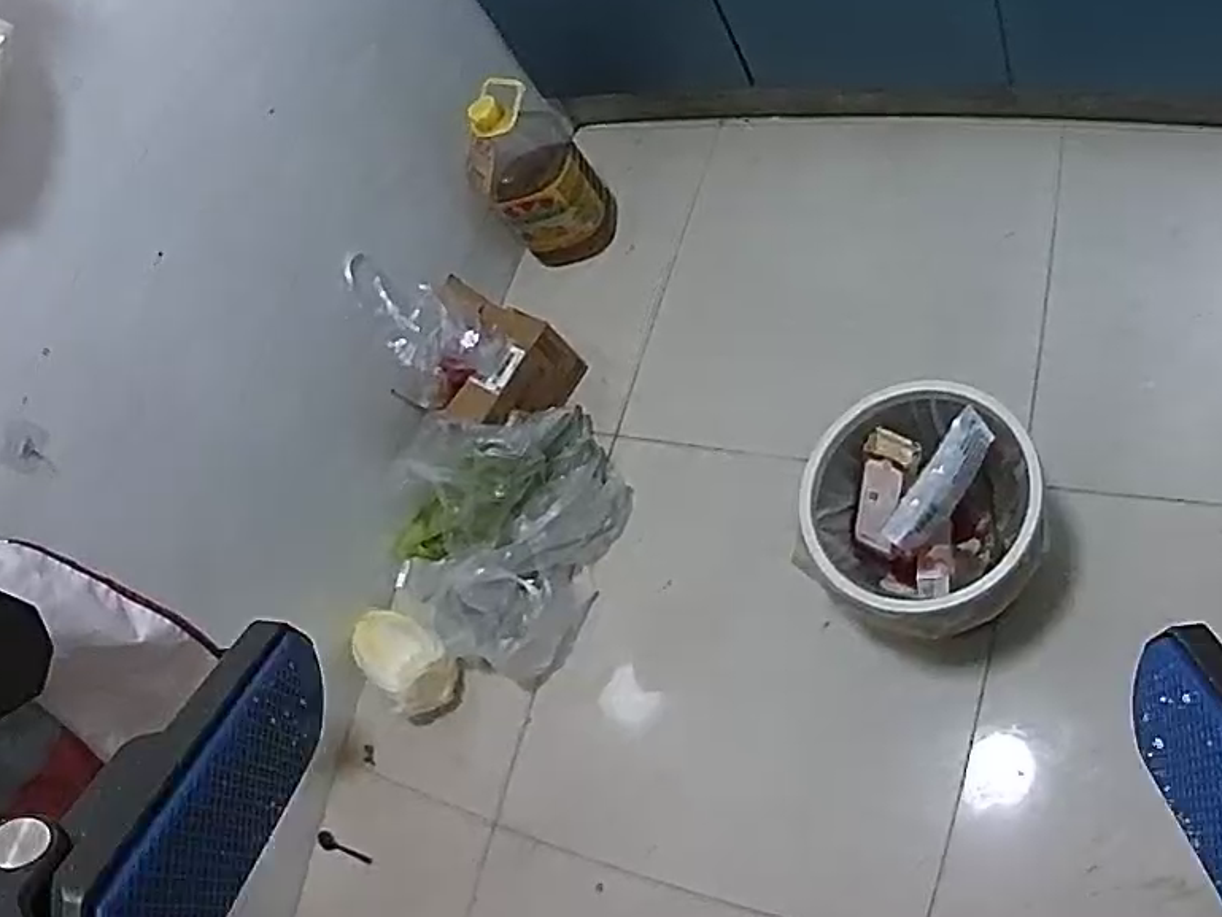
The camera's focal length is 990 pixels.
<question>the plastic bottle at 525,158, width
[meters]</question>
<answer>approx. 0.154 m</answer>
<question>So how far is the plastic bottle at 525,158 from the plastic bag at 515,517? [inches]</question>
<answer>approx. 21.3 in</answer>
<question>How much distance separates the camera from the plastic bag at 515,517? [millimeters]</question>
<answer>approx. 1282 mm</answer>
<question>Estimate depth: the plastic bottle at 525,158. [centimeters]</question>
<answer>approx. 145.5 cm</answer>
